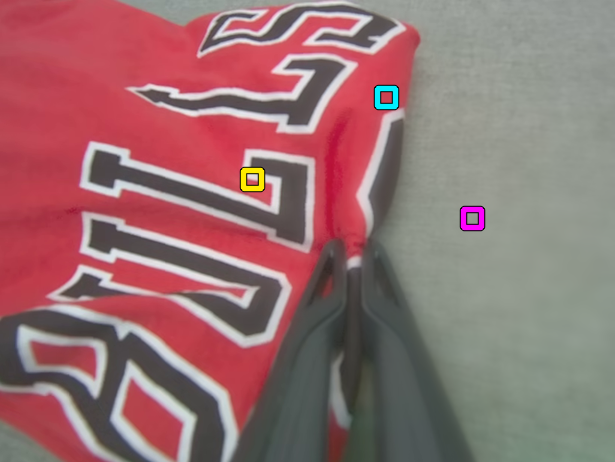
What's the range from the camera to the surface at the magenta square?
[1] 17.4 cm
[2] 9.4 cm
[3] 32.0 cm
2
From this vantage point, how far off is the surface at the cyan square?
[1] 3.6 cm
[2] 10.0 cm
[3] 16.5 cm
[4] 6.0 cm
2
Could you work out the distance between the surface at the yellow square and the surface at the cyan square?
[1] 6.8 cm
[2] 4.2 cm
2
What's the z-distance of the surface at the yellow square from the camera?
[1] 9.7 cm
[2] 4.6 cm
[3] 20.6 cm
1
